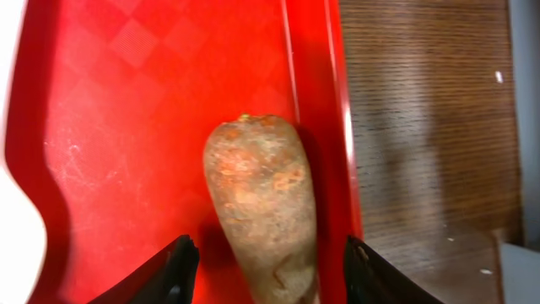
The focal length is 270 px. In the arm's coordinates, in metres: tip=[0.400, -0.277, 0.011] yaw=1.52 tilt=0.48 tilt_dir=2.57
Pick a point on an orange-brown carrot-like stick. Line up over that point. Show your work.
Orange-brown carrot-like stick: at (262, 203)
Spot straight below the gripper: (267, 249)
Offset right in the image ≈ -0.007 m
Offset up in the image ≈ 0.022 m
Image right, in the arm's axes = (cos(yaw), sin(yaw)) = (cos(1.52), sin(1.52)) = (0.051, 0.999)
Image up, in the arm's axes = (-sin(yaw), cos(yaw)) = (-0.999, 0.051)
Move = offset right × image right + offset up × image up = -0.007 × (0.051, 0.999) + 0.022 × (-0.999, 0.051) = (-0.022, -0.006) m
Target = tip + move = (0.400, -0.277) + (-0.022, -0.006) = (0.378, -0.283) m
Distance to move = √((-0.022)² + (-0.006)²) = 0.023 m
Already lined up (within 0.02 m)? 0.023 ≥ 0.02, so no
